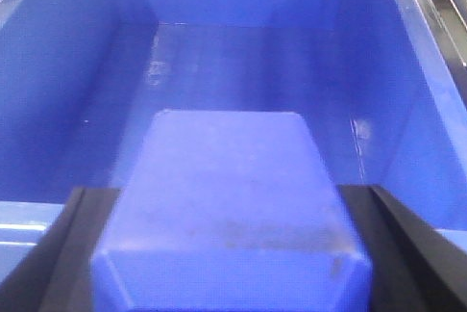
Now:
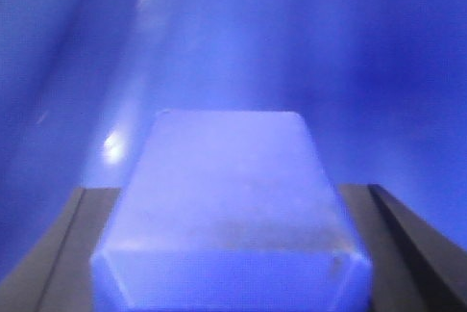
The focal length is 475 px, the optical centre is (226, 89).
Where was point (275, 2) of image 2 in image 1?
[252, 41]
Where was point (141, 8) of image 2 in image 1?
[152, 50]
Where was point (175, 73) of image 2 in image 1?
[179, 89]
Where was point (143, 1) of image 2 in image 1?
[154, 46]
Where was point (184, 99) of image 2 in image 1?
[187, 105]
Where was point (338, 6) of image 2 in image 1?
[300, 41]
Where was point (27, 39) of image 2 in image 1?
[75, 63]
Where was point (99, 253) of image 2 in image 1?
on the gripper
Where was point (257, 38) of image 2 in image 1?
[239, 64]
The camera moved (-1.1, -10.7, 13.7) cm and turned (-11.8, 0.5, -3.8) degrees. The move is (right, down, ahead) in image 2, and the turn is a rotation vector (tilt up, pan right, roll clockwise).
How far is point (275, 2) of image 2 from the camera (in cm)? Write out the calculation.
In image 1: (252, 41)
Lens distortion: small
Corrected for the turn = (252, 41) rotated by (11.8, -0.5, 3.8) degrees = (255, -59)
Shift in y = -59 - 2 = -61 px
Pixels from centre = -59 - 89 = -148 px
Depth = (focal length * move down - pixels from centre * move ahead) / shift = (475 * (-10.7) - (-148) * 13.7) / (-61) = (-5082.5 - (-2027.6)) / (-61) = -3054.9 / (-61) = 50.1 cm
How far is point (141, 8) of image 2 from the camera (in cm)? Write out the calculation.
In image 1: (152, 50)
Lens distortion: small
Corrected for the turn = (152, 50) rotated by (11.8, -0.5, 3.8) degrees = (151, -57)
Shift in y = -57 - 8 = -65 px
Pixels from centre = -57 - 89 = -146 px
Depth = (focal length * move down - pixels from centre * move ahead) / shift = (475 * (-10.7) - (-146) * 13.7) / (-65) = (-5082.5 - (-2000.2)) / (-65) = -3082.3 / (-65) = 47.4 cm
